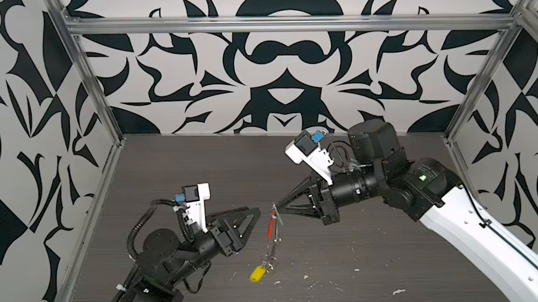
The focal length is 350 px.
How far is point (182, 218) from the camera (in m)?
0.631
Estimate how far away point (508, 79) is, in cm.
98.4
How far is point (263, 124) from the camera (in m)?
1.239
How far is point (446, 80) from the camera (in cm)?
111.5
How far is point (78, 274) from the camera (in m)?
0.933
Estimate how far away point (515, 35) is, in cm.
96.2
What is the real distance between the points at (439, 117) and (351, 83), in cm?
35.0
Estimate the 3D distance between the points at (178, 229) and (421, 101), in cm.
93.3
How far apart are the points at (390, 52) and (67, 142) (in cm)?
96.2
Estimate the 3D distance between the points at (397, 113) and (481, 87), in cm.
25.6
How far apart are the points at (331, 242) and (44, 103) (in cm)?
83.1
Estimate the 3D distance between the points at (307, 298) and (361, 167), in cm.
44.1
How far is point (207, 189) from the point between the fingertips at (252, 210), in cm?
10.6
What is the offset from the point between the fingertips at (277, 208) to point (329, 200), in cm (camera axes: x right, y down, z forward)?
7.9, -1.9, -7.0
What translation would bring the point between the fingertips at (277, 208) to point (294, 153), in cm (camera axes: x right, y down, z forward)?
2.5, -9.4, -5.6
